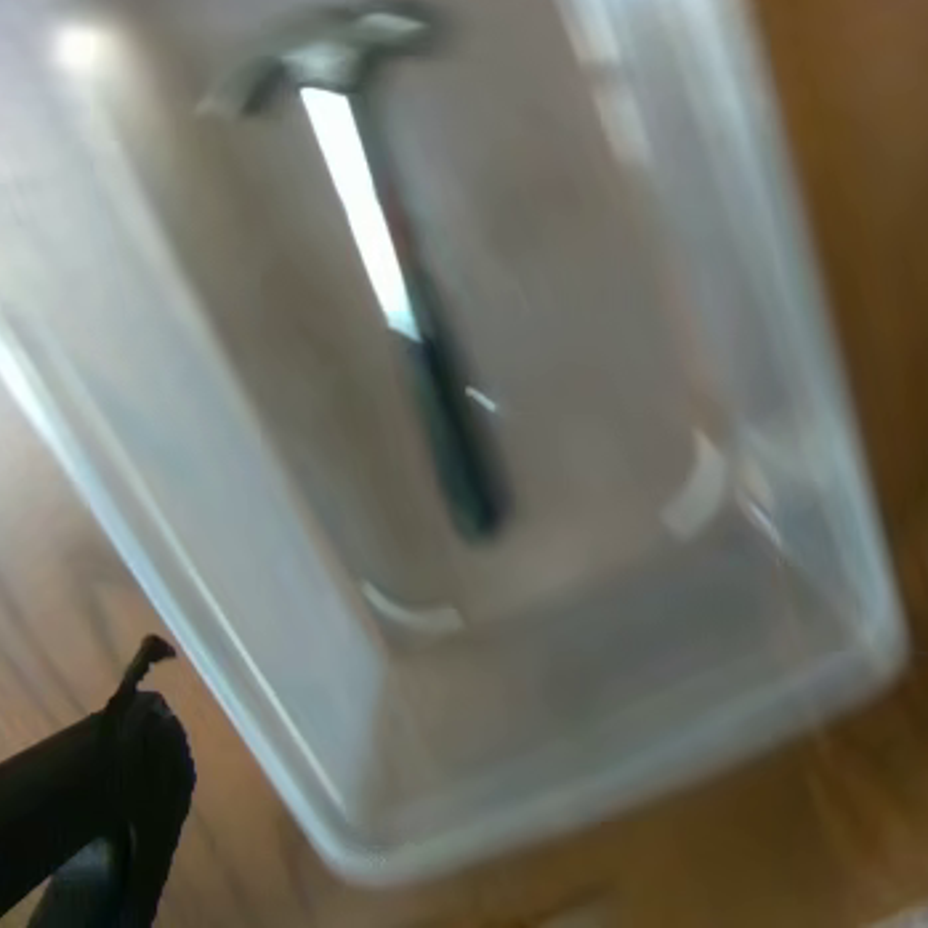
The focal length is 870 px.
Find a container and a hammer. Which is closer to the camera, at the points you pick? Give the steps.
Container: pixel (479, 676), depth ≈ 35.6 cm
Hammer: pixel (320, 59), depth ≈ 27.7 cm
Comparison: 27.7 < 35.6
Closer: hammer
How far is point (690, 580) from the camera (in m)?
0.36
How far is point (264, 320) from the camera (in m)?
0.30
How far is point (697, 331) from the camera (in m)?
0.33
